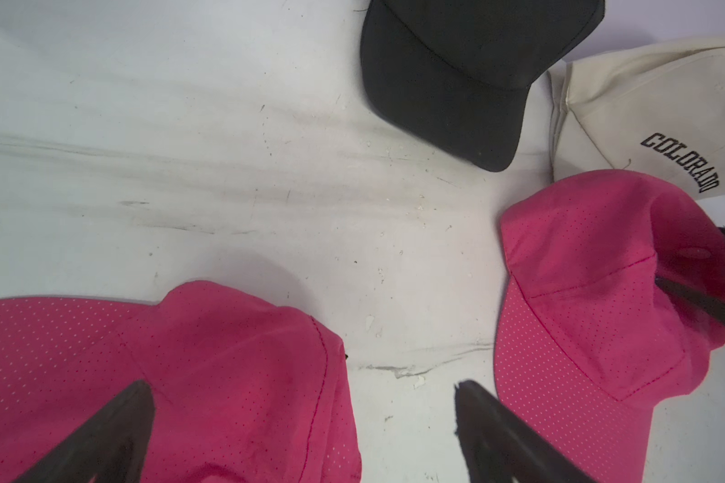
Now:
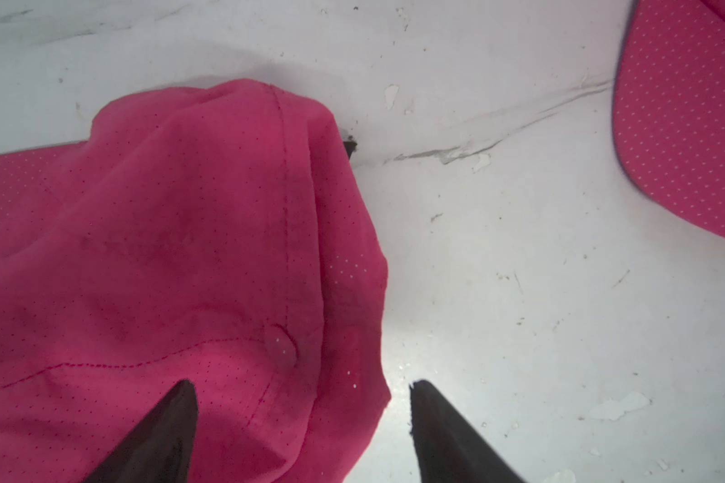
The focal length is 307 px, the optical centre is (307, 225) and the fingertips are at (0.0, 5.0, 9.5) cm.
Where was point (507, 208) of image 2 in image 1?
[433, 420]
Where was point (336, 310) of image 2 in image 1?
out of view
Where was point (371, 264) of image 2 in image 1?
[352, 459]
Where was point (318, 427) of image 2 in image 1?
out of view
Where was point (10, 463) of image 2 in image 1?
out of view
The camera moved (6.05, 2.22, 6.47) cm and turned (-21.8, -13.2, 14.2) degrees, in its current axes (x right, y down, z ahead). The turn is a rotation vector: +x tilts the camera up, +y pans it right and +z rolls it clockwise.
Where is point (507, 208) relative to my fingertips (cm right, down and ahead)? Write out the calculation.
In image 1: (433, 420)
Lens distortion: small, but non-square pixels can throw off triangulation
Depth by eye ≈ 15.6 cm
Right of the camera = (x - centre x) * depth / focal length = (507 - 307) * 15.6 / 307 = 10.2 cm
Down from the camera = (y - centre y) * depth / focal length = (208 - 225) * 15.6 / 307 = -0.9 cm
Offset = (right, down, depth) - fingertips = (10.2, -0.9, 15.6) - (0.0, 5.0, 9.5) = (10.2, -5.9, 6.1) cm
Between the fingers? no
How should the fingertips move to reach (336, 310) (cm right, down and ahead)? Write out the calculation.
In image 1: out of view, so can't triangulate
Depth by eye ≈ 11.9 cm
Right of the camera ≈ 1.1 cm
Down from the camera ≈ 3.1 cm
Offset = (right, down, depth) - fingertips = (1.1, 3.1, 11.9) - (0.0, 5.0, 9.5) = (1.1, -1.9, 2.4) cm
Between the fingers? no
